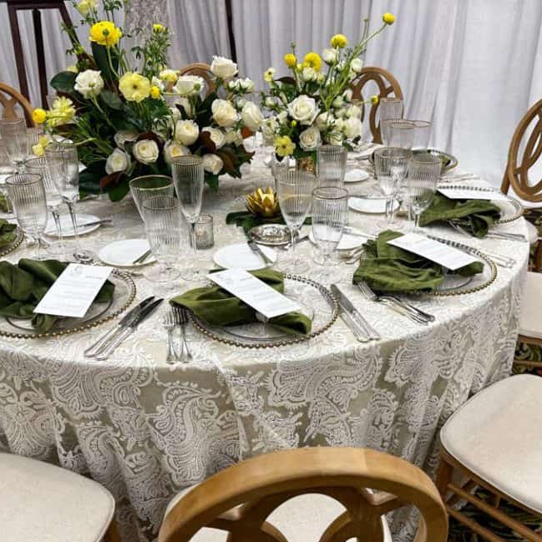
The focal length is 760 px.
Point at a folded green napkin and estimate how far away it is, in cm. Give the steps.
Location: (236, 310)
Edges: (171, 299), (310, 320)
Size in the image = sqrt((310 - 171)^2 + (320 - 299)^2) = 141 px
Actual size: about 25.8 cm
Depth = focal length * actual size / size in the image = 760 * 25.8 / 141 = 139.1 cm
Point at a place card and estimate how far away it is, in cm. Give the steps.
Location: (433, 250)
Edges: (388, 240), (477, 260)
Size in the image = sqrt((477 - 388)^2 + (260 - 240)^2) = 91 px
Actual size: about 19.5 cm
Depth = focal length * actual size / size in the image = 760 * 19.5 / 91 = 162.9 cm
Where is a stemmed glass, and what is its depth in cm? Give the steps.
Location: (189, 200)
Edges: (187, 155), (195, 280)
Size in the image = sqrt((195 - 187)^2 + (280 - 155)^2) = 125 px
Actual size: about 27.1 cm
Depth = focal length * actual size / size in the image = 760 * 27.1 / 125 = 164.8 cm
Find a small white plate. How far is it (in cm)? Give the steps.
Location: (242, 256)
Edges: (212, 256), (276, 256)
Size in the image = 276 - 212 = 64 px
Actual size: about 14.2 cm
Depth = focal length * actual size / size in the image = 760 * 14.2 / 64 = 168.6 cm
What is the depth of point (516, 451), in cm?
155.3
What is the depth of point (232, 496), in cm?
89.3
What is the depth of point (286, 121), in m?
1.90
